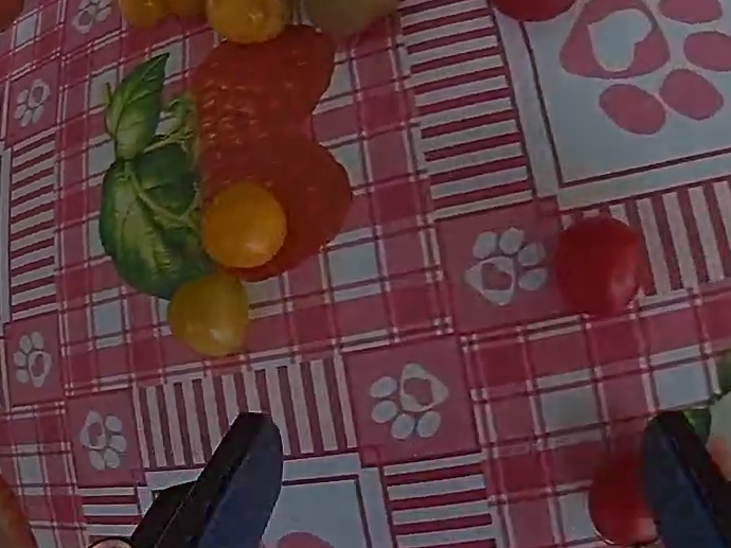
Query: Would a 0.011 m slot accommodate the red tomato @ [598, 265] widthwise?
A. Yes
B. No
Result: B
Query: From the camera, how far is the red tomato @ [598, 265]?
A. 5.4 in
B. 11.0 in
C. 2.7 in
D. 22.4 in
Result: A
